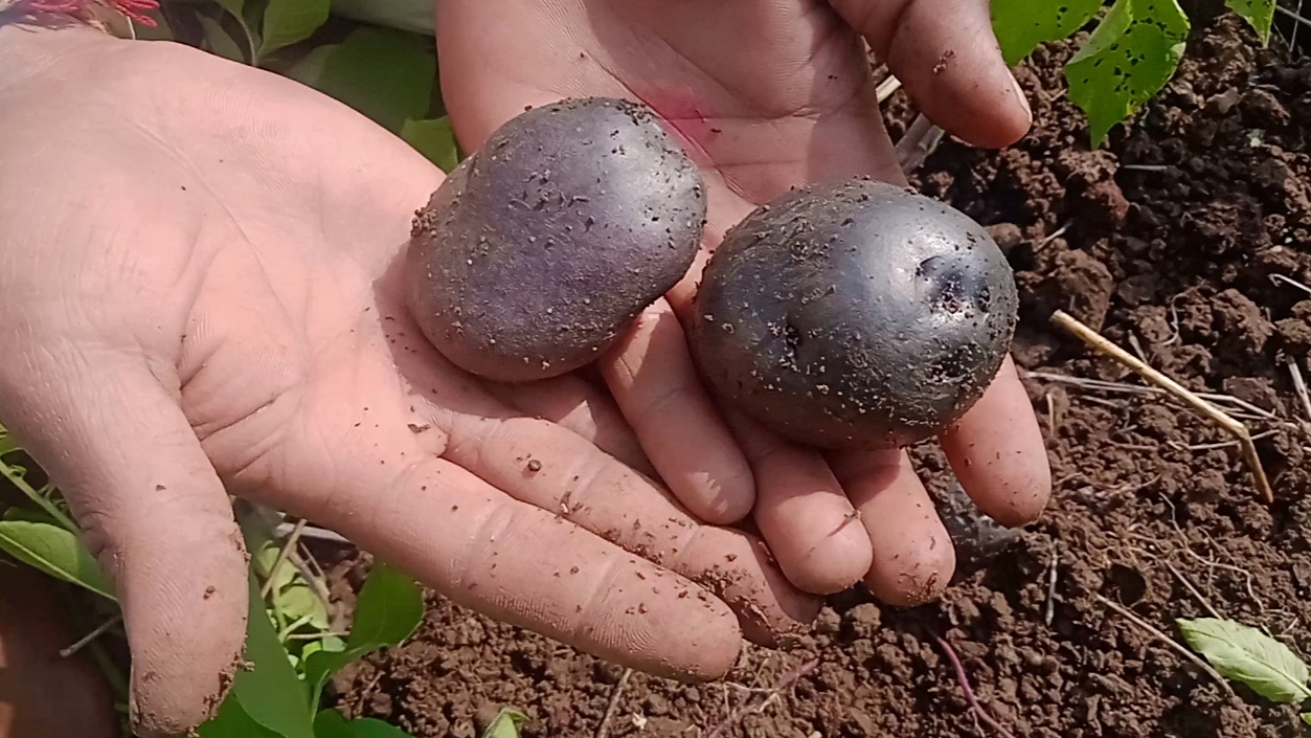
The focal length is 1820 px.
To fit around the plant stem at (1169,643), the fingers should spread 0.002 m.
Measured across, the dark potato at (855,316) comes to 0.051 m.
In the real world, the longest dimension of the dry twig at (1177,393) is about 0.069 m.
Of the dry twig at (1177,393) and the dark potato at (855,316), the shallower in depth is the dark potato.
